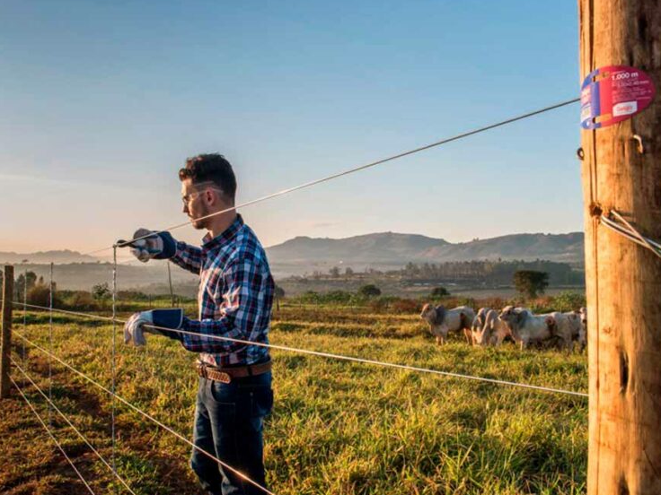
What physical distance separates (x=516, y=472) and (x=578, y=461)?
517mm

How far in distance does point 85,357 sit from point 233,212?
7567 mm

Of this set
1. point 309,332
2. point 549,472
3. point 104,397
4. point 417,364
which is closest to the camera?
point 549,472

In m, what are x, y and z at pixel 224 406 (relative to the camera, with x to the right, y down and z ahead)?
(-0.50, 0.75, 2.36)

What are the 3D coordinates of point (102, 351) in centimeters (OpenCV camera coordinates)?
(-420, 191, 902)

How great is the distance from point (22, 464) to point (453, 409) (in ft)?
13.6

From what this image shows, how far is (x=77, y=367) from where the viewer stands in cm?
820

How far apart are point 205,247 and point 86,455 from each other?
3.43 m

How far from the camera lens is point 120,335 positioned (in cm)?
1155

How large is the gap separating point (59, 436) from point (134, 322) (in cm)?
408

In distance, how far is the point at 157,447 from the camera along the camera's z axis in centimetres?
479

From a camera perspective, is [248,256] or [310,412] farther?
[310,412]

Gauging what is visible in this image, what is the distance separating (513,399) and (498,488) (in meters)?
2.52

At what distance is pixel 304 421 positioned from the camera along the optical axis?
4823mm

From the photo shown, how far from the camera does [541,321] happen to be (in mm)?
13269

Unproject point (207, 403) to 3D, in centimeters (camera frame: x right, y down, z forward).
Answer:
(-60, 77, 245)

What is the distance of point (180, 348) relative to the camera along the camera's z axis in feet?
30.9

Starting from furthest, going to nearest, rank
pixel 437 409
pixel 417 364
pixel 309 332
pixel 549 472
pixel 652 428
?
pixel 309 332
pixel 417 364
pixel 437 409
pixel 549 472
pixel 652 428

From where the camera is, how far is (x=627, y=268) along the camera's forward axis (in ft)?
3.70

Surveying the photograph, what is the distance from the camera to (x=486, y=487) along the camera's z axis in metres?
3.38

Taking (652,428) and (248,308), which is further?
(248,308)

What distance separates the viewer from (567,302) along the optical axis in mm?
26931

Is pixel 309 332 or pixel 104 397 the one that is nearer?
pixel 104 397
